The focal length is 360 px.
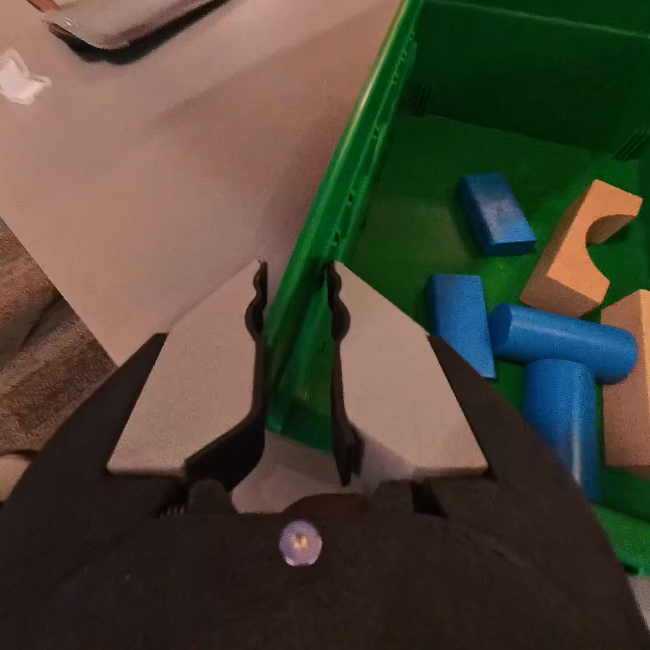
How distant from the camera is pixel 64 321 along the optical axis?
992mm

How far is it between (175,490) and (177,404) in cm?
1.7

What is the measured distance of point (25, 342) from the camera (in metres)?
0.960

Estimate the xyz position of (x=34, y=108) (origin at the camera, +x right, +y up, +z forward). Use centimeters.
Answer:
(-25.4, 19.0, 27.5)

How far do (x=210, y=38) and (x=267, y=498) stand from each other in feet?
1.340

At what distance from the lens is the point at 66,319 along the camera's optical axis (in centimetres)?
99.5

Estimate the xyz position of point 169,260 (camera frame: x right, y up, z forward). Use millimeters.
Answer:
(-107, 46, 229)

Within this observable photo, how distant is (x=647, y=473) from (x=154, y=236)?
0.302 m

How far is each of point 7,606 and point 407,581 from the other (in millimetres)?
52

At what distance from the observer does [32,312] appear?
995 mm

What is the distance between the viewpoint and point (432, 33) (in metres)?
0.240

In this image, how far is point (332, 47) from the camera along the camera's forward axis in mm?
328

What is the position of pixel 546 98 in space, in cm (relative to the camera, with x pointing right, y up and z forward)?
(15.7, 16.6, 25.6)

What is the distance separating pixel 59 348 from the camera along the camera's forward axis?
0.963 meters

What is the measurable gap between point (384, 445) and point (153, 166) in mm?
281

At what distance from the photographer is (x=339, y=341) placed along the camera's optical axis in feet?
0.353

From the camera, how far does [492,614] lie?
0.158ft

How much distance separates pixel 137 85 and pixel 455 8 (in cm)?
26.6
